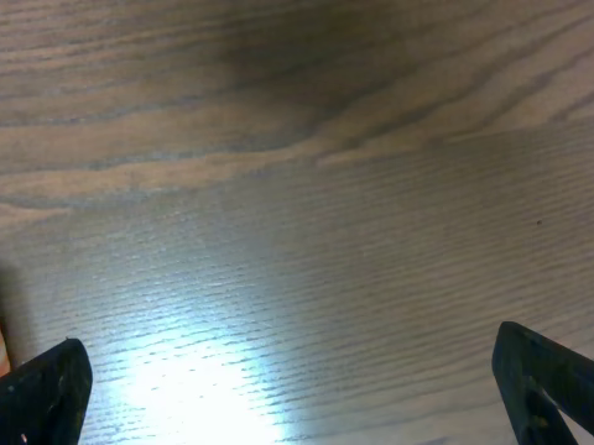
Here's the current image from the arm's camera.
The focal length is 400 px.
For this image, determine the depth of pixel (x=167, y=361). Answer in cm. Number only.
22.8
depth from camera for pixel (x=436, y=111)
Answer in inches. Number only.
9.2
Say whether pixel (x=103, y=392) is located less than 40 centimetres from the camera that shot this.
Yes
